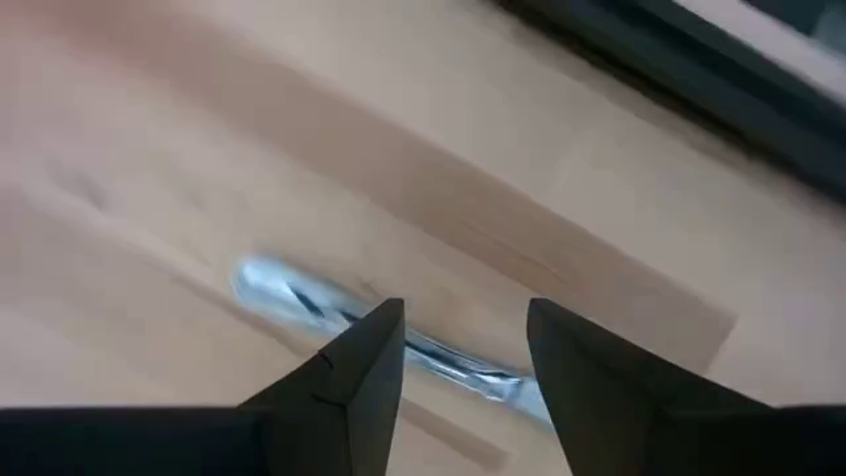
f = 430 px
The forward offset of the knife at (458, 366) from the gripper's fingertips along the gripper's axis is 3.6 centimeters.
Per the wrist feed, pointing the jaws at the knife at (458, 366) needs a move down.
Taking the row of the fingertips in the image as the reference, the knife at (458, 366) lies below it.
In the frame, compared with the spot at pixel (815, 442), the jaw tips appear higher.
